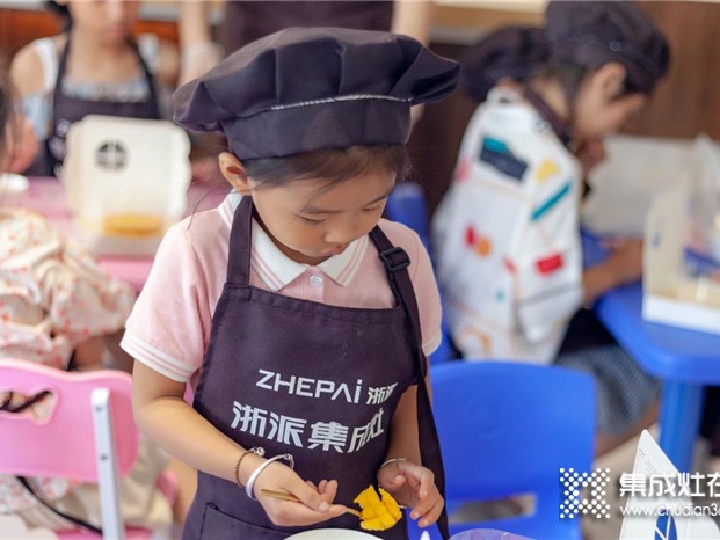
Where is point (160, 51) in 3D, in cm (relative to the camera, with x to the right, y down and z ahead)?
(-48, -52, 221)

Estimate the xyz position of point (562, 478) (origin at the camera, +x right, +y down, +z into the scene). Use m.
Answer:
(0.29, 0.29, 1.30)

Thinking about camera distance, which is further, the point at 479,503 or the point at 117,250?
the point at 479,503

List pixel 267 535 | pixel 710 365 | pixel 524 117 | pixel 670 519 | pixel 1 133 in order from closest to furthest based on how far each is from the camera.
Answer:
pixel 670 519 < pixel 267 535 < pixel 1 133 < pixel 710 365 < pixel 524 117

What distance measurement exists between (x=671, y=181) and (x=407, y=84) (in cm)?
156

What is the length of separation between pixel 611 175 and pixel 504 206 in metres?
0.55

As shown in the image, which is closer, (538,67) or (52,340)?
(52,340)

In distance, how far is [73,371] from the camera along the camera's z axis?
1303mm

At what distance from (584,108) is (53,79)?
1.15m

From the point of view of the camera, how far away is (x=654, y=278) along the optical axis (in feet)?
5.54

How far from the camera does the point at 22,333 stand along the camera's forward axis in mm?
1183

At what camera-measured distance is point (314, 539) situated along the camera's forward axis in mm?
811

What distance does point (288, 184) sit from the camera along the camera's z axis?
83 cm

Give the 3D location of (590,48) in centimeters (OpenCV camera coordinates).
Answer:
(46, -44, 183)

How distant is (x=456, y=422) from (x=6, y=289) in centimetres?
62

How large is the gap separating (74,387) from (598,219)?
139 centimetres

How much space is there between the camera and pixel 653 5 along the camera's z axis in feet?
8.31

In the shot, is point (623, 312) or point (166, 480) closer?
point (166, 480)

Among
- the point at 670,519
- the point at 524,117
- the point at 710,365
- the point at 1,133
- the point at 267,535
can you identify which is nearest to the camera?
the point at 670,519

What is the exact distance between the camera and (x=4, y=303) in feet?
3.86

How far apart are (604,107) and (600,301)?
0.40 metres

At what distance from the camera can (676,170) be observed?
7.28ft

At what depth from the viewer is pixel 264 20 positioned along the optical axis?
6.63 ft
